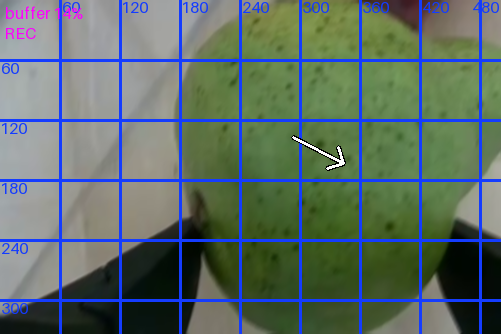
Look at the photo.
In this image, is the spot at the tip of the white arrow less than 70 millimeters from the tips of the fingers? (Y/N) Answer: Y
